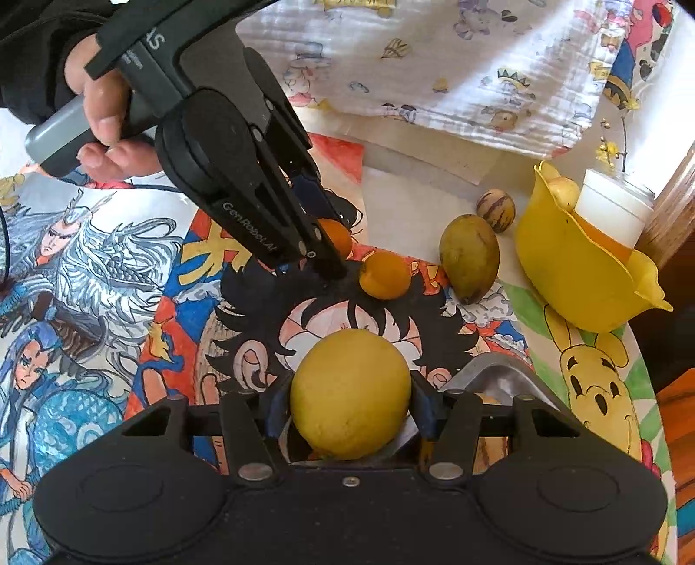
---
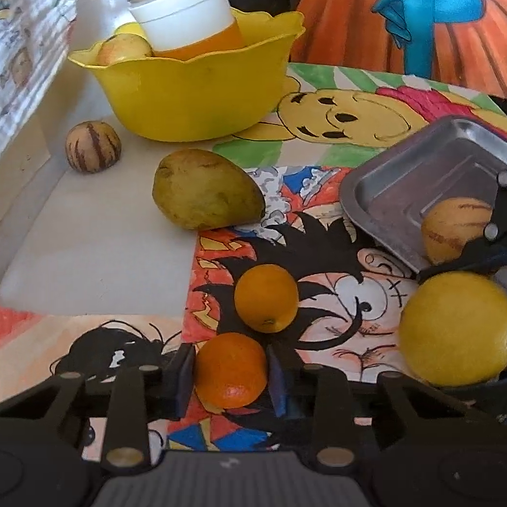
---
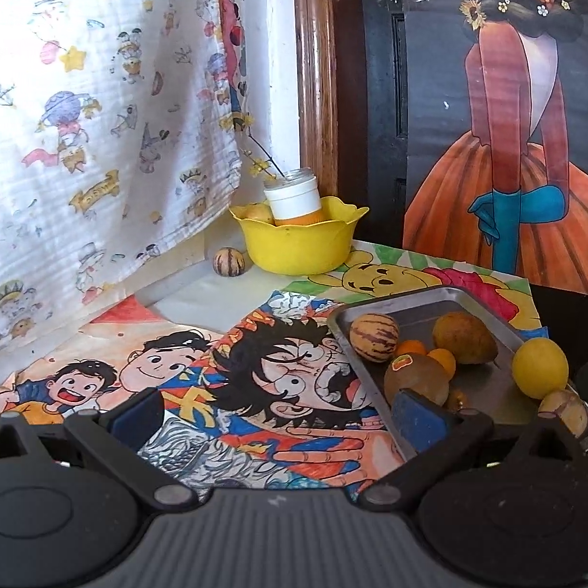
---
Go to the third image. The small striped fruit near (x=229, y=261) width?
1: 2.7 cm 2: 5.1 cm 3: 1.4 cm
2
